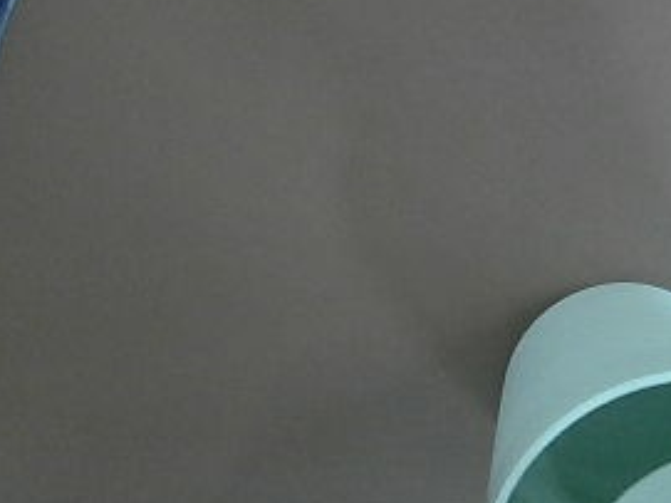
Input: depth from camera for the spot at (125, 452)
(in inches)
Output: Roughly 11.3 in from the viewpoint.
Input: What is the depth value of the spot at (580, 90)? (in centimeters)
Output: Estimated at 25.6 cm.
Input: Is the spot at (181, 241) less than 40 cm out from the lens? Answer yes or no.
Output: yes
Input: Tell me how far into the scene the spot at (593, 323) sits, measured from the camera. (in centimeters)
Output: It's about 24.4 cm away.
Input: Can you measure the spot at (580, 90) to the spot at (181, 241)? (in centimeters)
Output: Just about 9.8 cm.
